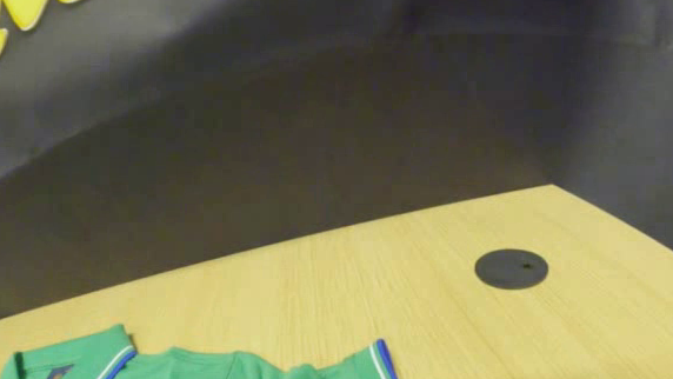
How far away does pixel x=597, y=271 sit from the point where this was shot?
22.5 centimeters
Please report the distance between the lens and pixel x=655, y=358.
13.4 centimeters
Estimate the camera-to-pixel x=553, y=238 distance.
28.1 centimeters
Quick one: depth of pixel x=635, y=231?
26.3 centimeters
